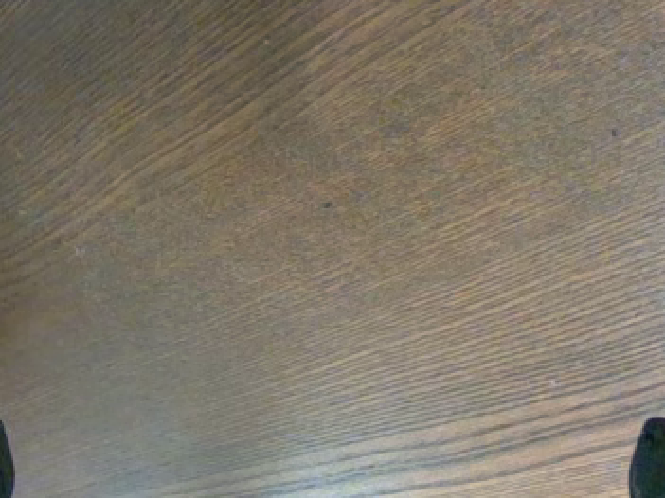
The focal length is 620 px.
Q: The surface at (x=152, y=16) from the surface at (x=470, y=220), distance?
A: Straight line: 0.152 m.
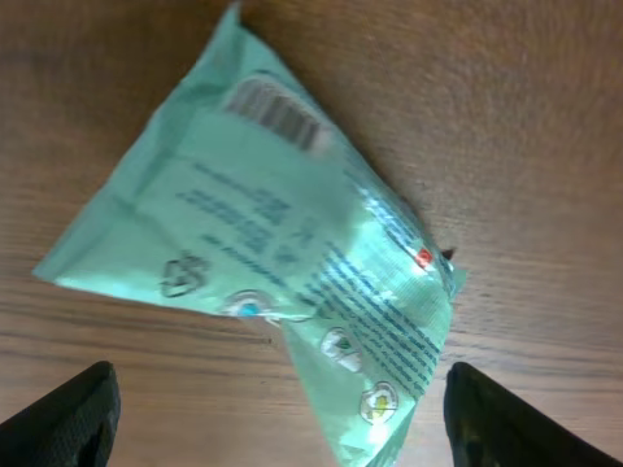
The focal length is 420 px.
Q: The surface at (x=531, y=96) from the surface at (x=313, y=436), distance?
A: Straight line: 0.171 m.
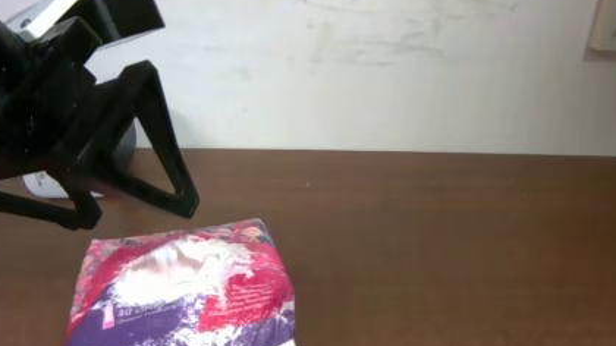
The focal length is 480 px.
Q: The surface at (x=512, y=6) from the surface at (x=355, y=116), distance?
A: Straight line: 0.225 m.
